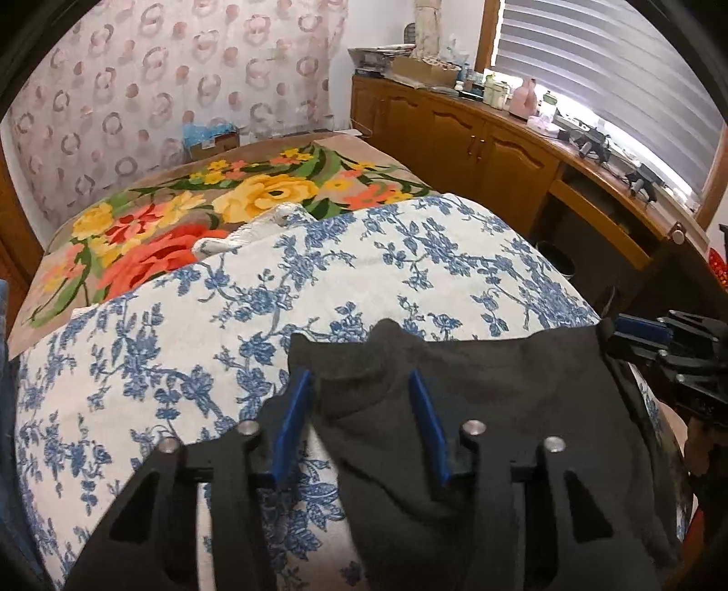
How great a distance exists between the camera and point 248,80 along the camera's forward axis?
3.958ft

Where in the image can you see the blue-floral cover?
(228,318)

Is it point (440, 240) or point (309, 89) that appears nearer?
point (440, 240)

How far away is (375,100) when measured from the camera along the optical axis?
4.878 ft

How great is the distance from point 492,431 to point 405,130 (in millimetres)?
1714

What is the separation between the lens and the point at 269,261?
188mm

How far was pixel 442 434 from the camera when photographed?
2.82 inches

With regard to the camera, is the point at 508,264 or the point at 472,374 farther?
the point at 508,264

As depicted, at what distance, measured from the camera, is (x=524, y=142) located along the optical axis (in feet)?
2.786

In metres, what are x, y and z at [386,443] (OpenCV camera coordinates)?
(0.011, 0.062, 0.111)

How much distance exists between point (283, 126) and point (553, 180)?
1625 mm

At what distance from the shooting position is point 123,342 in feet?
0.447

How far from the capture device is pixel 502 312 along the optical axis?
0.577 ft

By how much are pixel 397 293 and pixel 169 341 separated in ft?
0.492

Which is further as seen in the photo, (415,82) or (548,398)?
(415,82)

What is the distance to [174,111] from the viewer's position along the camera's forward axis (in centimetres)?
109.3

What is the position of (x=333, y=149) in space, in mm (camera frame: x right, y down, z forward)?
(-113, -619, 1011)

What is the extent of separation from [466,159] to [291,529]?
1423mm
